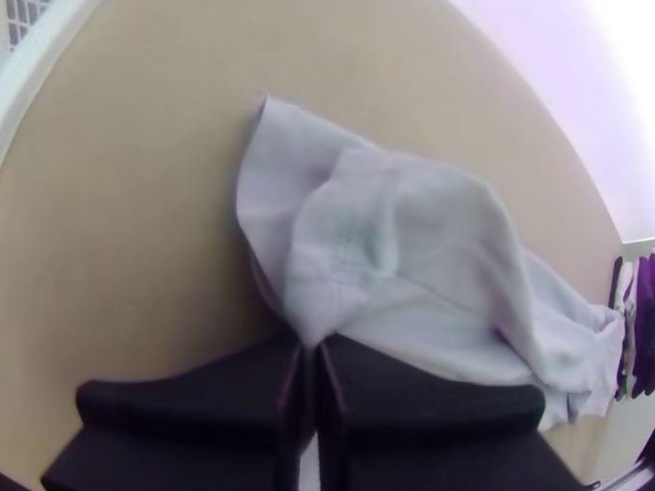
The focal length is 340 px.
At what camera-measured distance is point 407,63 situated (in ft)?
0.713

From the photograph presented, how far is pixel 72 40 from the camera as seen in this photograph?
0.333ft

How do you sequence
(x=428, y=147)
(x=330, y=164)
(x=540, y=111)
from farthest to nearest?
1. (x=540, y=111)
2. (x=428, y=147)
3. (x=330, y=164)

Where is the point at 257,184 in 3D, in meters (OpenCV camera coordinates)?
(-0.030, -0.027, 0.142)

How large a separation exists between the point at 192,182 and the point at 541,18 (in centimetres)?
54.0

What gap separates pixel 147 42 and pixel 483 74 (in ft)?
1.007

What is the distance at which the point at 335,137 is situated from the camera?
0.528 feet

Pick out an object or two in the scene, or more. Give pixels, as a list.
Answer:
- t-shirt (439, 263)

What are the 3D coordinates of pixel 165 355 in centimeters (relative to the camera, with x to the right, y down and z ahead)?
(-6.4, 4.4, 11.7)

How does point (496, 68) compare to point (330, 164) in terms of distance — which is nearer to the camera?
point (330, 164)

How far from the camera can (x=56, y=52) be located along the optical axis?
0.313 ft

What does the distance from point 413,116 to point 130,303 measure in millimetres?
199

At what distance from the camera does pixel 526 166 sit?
0.996 ft

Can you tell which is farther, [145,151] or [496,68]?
[496,68]

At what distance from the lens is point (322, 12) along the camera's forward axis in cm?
18.3

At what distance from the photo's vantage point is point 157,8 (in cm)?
12.6

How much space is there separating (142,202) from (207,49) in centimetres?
8.6

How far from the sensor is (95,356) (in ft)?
0.333
